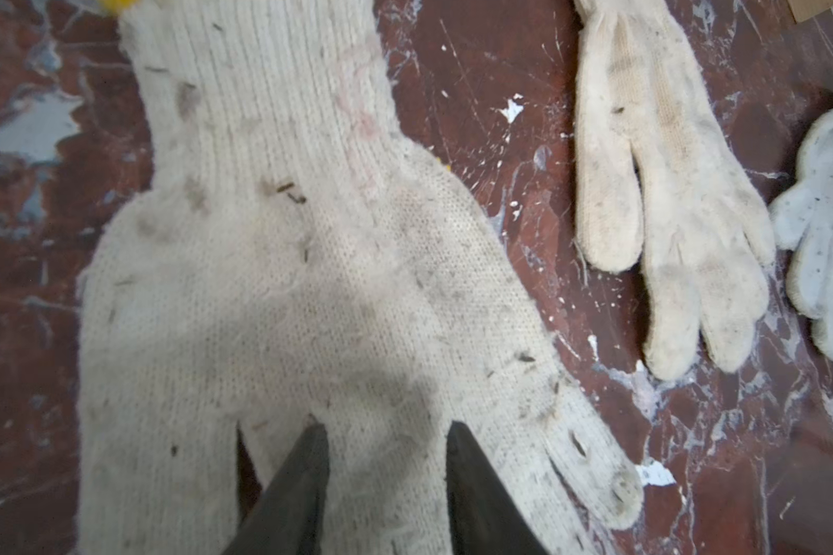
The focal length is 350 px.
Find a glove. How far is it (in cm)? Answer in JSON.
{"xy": [700, 227], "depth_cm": 17.9}
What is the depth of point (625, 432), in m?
0.147
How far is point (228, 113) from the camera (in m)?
0.096
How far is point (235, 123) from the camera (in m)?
0.097
